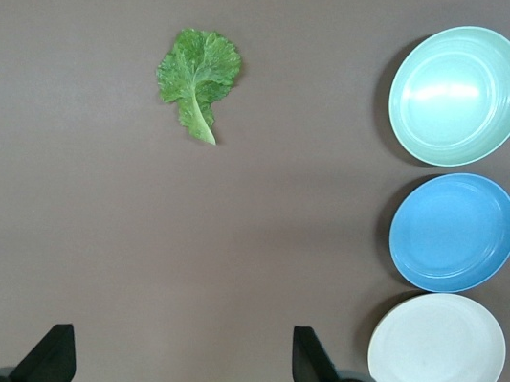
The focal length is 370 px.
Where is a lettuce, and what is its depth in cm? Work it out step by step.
Location: (196, 74)
Edges: (181, 122), (210, 31)
Apparent span = √((210 - 181)² + (122 - 31)²) = 96 px
Physical span ≈ 14.0 cm
Distance = focal length · physical span / apparent span = 370 · 14.0 / 96 = 54.0 cm
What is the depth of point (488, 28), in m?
0.54
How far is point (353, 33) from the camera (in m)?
0.55
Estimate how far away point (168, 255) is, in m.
0.63
